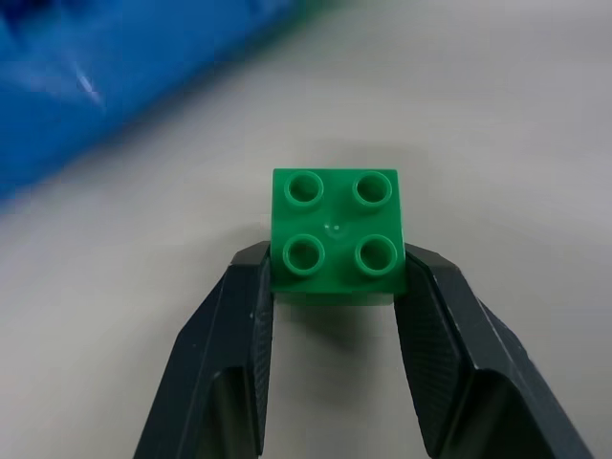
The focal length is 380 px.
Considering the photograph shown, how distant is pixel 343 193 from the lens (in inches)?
3.68

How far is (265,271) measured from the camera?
0.274 ft

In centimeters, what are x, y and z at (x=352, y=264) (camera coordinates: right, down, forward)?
(1.1, 0.8, 8.8)

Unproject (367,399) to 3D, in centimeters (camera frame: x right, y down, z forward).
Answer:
(1.4, 3.8, 8.4)

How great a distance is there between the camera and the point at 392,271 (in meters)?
0.087

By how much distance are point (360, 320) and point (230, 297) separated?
35mm

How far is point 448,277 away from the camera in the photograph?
7.5cm

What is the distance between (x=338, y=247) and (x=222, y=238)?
0.114 ft

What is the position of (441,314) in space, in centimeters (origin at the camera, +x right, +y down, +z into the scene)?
(2.4, 1.5, 6.8)

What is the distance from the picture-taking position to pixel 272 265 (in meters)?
0.090

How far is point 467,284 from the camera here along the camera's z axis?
73 mm

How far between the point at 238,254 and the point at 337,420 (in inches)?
1.68

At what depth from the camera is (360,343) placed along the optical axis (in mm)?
89

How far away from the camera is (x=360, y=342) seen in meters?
0.089

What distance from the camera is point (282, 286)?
0.089 m

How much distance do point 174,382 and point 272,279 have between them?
1.36 inches
